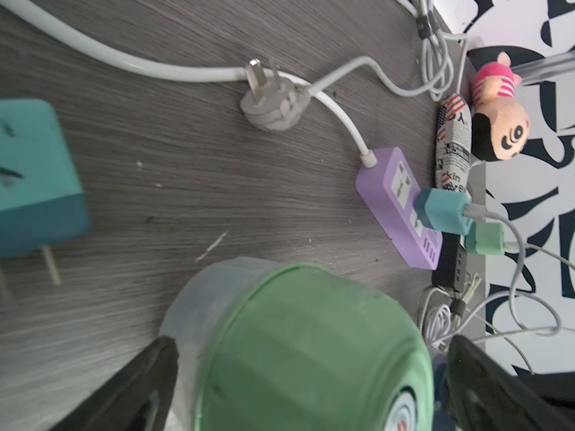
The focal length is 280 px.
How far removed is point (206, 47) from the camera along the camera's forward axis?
15.8 cm

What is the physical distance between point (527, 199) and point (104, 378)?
816mm

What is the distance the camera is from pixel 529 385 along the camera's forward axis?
0.446ft

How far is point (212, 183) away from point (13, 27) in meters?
0.10

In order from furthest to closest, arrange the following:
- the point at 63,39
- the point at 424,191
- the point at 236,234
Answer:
the point at 424,191 > the point at 236,234 > the point at 63,39

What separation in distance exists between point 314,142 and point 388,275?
0.17 m

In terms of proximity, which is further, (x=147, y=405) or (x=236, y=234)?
(x=236, y=234)

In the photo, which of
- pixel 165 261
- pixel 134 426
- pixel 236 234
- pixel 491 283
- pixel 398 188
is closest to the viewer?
pixel 134 426

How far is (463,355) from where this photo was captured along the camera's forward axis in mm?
85

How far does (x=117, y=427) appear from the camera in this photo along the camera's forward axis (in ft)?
0.25

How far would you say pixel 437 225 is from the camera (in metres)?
0.28

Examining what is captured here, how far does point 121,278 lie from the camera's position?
0.14 m

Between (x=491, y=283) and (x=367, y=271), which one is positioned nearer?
(x=367, y=271)

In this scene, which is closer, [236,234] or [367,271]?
[236,234]

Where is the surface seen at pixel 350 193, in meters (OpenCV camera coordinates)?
(0.060, -0.020, 0.259)

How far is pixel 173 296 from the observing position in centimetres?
15.4

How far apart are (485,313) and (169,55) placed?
32.59 inches

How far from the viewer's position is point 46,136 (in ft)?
0.32

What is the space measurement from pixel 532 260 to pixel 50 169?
831 millimetres

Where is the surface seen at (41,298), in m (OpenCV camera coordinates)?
(-0.097, 0.030, 0.119)

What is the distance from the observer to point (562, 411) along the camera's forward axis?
0.411ft

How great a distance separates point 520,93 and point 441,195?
2.034 feet

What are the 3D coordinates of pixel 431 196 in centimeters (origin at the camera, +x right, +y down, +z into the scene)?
(14.5, -1.8, 27.0)
